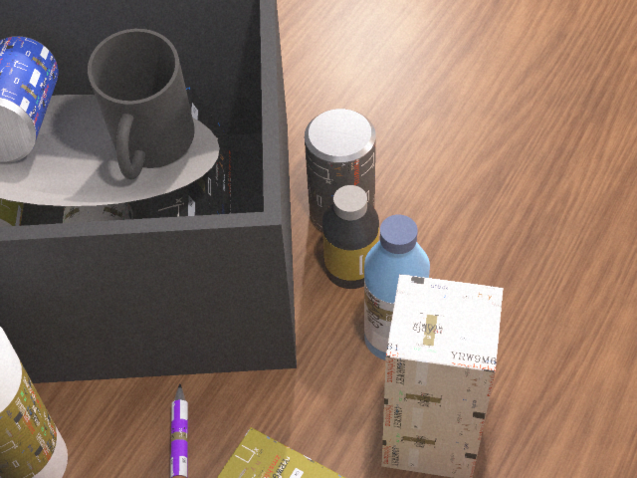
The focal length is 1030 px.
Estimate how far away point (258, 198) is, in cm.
105.6
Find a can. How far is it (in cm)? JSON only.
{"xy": [338, 157], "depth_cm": 93.0}
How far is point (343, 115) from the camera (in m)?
0.959
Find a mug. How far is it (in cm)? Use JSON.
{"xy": [147, 119], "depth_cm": 85.4}
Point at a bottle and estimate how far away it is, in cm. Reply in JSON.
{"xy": [348, 236], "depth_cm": 92.8}
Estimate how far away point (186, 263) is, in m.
0.799
